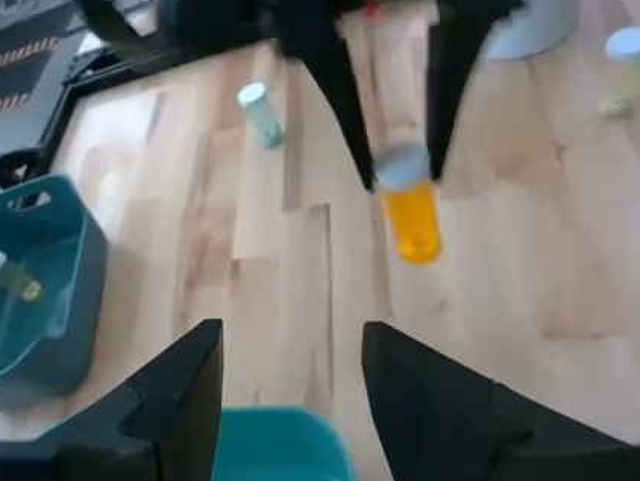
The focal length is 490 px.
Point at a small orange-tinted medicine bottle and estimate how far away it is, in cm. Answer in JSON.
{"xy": [414, 217], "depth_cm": 23.6}
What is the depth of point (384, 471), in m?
0.29
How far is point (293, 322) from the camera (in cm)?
37.0
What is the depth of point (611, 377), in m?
0.27
